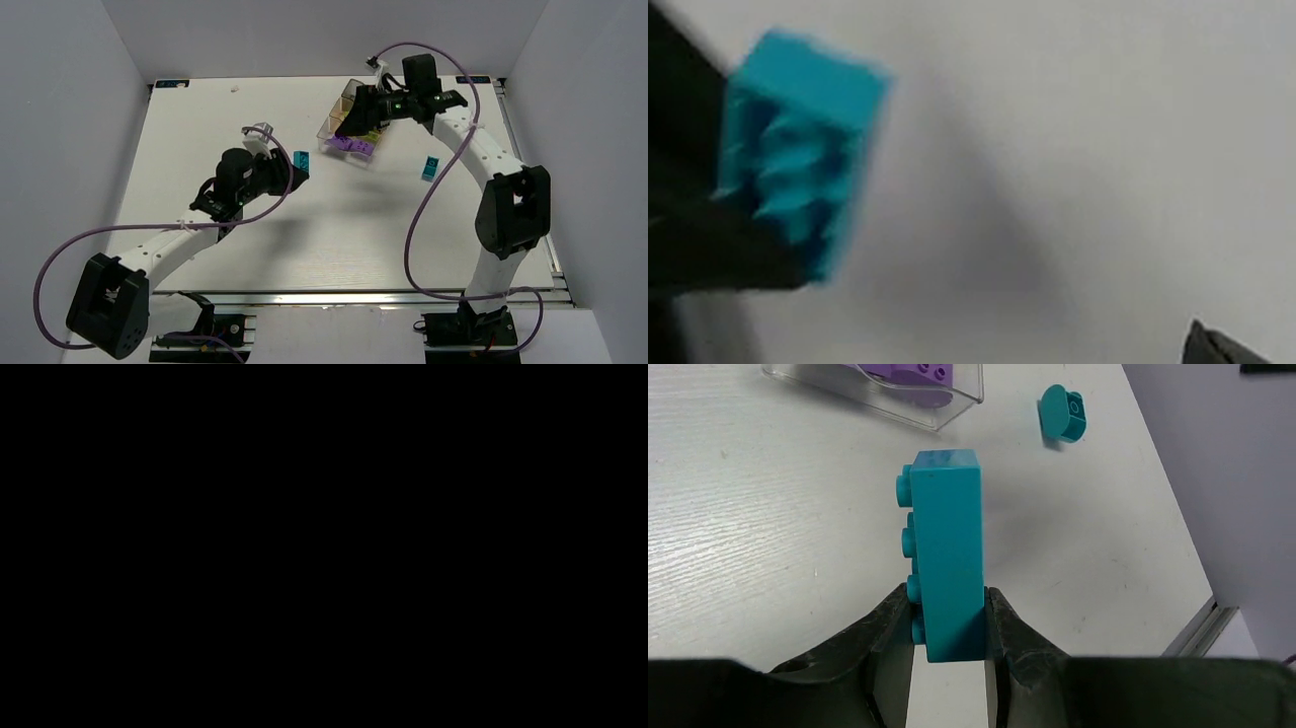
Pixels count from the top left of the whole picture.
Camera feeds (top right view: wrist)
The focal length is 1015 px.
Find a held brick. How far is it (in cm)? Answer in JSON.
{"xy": [801, 150], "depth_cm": 23.3}
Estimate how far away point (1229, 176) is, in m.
0.368
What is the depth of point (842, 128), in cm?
22.2
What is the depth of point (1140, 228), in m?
0.392
